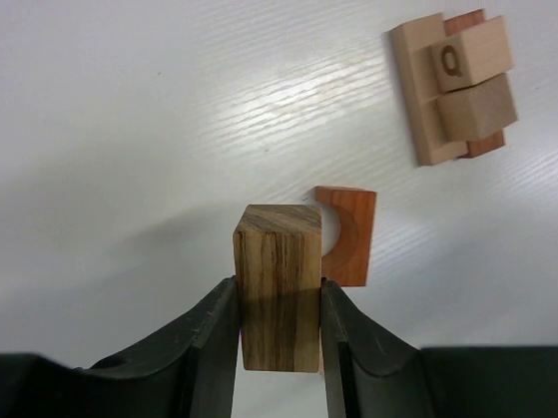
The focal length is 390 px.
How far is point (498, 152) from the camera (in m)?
0.286
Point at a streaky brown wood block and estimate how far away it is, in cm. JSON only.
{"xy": [279, 280], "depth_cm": 13.4}
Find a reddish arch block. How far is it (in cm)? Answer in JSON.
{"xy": [345, 234], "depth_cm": 25.0}
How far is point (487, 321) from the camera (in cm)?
31.6
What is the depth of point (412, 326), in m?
0.297
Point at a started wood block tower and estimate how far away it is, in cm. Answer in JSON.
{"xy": [455, 84], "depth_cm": 23.3}
